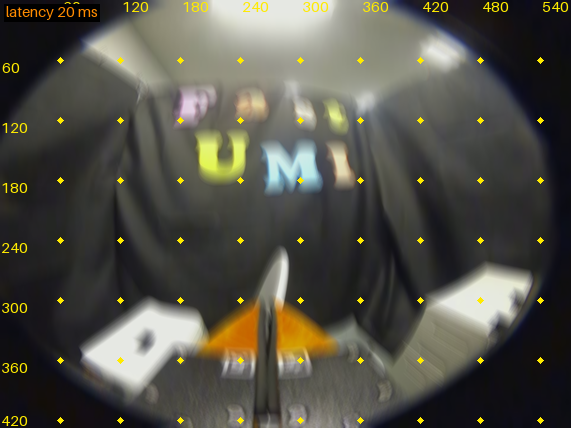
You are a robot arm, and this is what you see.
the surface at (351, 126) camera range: 1.4 meters
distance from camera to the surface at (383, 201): 1.2 meters
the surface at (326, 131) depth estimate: 1.3 meters
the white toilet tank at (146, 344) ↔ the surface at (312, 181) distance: 1.2 meters
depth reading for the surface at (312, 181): 1.2 meters
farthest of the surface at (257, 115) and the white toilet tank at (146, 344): The surface at (257, 115)
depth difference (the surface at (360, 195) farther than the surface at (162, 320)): 1.0 meters
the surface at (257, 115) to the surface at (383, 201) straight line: 1.1 meters
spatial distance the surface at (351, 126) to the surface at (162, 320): 1.7 meters
